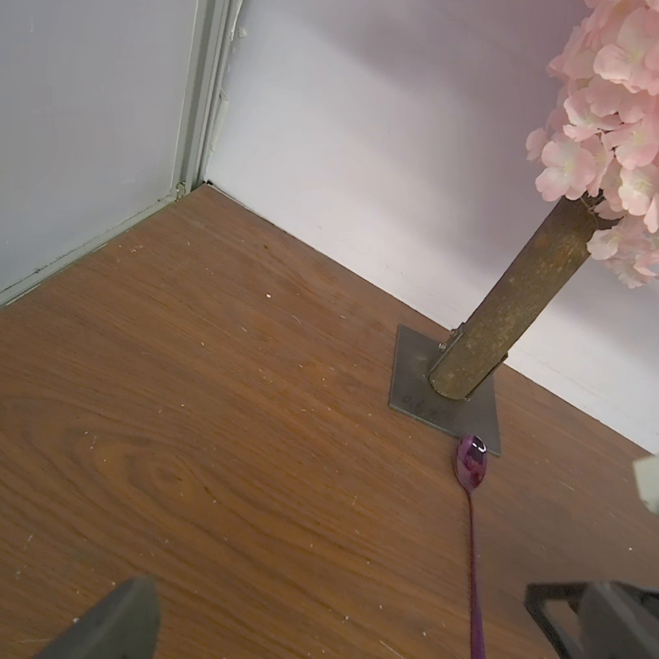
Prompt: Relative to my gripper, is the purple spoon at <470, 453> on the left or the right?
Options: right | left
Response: right

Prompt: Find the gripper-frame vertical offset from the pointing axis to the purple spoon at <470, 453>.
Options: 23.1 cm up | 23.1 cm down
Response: 23.1 cm down

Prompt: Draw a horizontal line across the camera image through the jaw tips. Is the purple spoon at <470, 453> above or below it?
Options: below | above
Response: above

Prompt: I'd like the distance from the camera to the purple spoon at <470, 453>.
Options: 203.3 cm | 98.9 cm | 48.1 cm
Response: 48.1 cm

